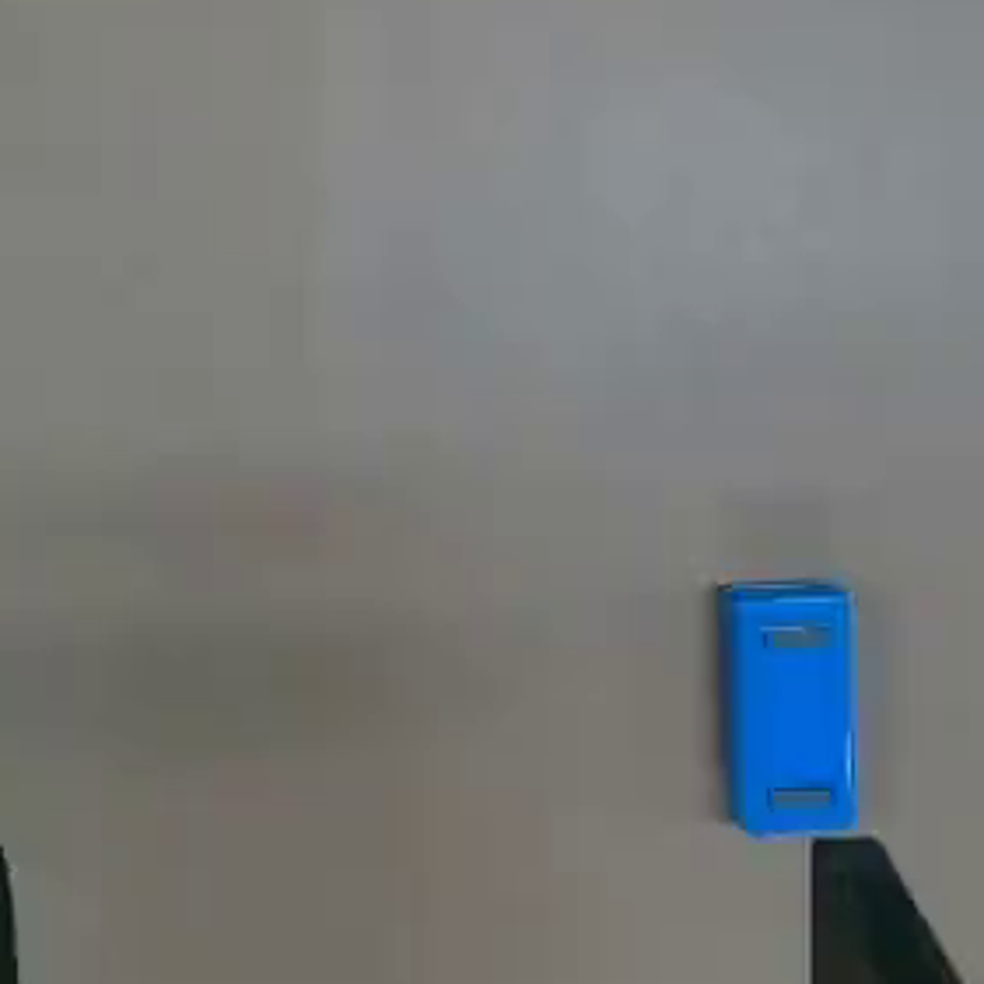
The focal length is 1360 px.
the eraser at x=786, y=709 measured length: 11.5 centimetres
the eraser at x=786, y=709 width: 6.2 centimetres
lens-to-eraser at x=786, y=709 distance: 59.9 centimetres
